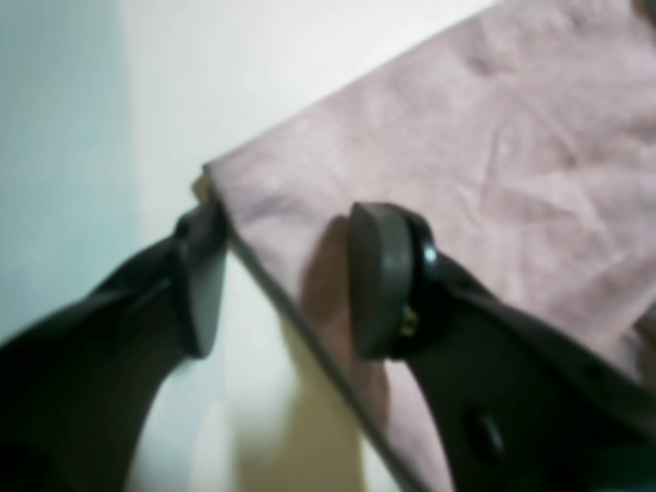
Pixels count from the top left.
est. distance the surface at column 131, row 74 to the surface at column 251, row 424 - 12.7 cm.
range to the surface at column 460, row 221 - 13.1 cm.
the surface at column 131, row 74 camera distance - 12.0 cm.
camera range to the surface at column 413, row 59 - 12.6 cm.
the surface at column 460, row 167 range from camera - 13.1 cm.
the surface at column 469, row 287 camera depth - 8.3 cm.
